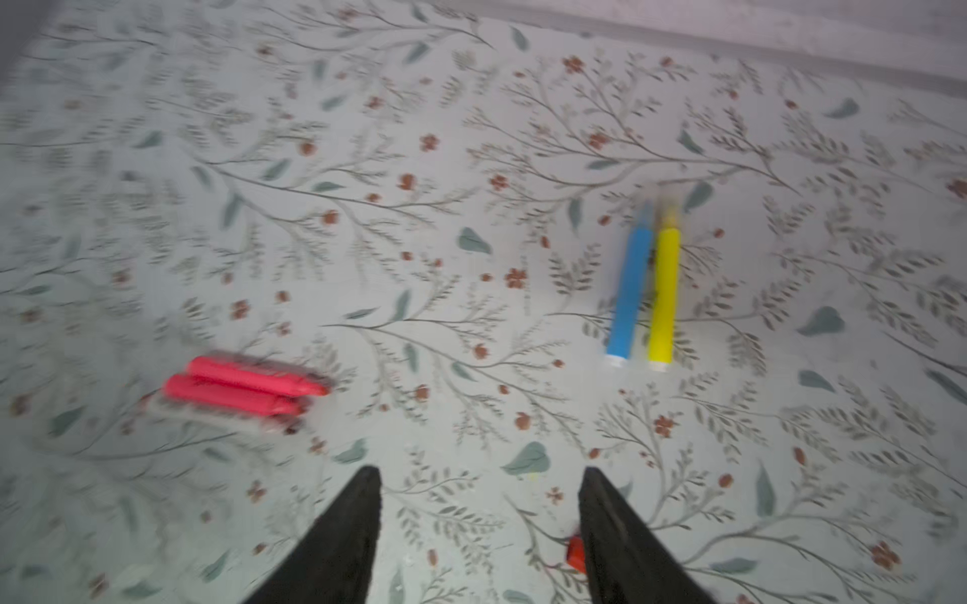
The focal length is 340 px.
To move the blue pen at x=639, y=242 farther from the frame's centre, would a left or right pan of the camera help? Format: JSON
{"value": "left"}
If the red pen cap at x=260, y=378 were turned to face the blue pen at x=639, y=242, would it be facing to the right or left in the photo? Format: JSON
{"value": "right"}
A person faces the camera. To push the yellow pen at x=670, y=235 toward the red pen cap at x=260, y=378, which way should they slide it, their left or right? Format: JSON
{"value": "right"}
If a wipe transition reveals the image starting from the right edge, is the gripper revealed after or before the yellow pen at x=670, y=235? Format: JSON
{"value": "after"}
